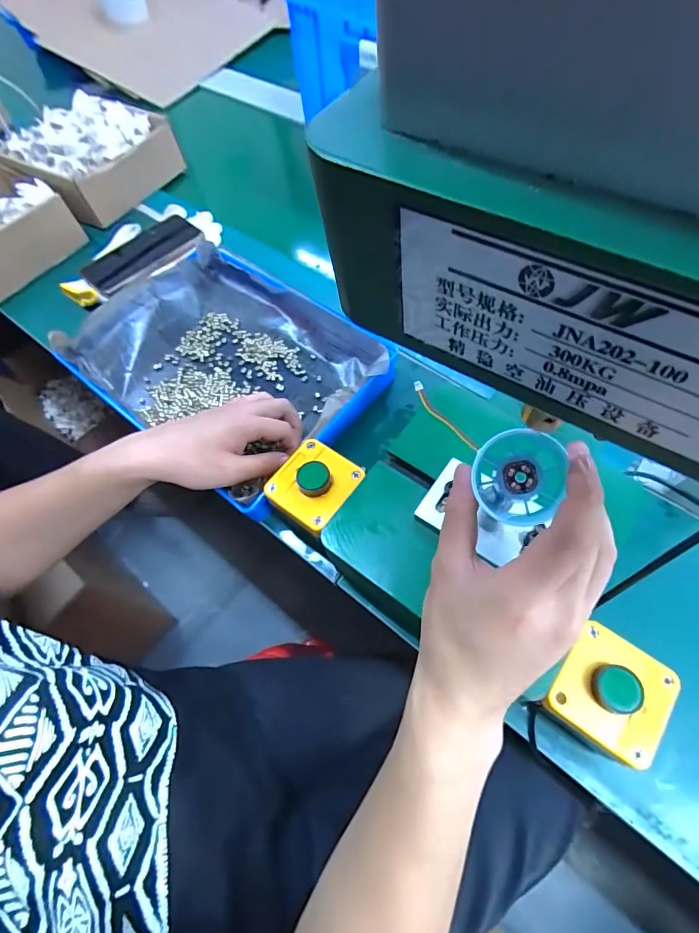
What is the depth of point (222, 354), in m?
0.47
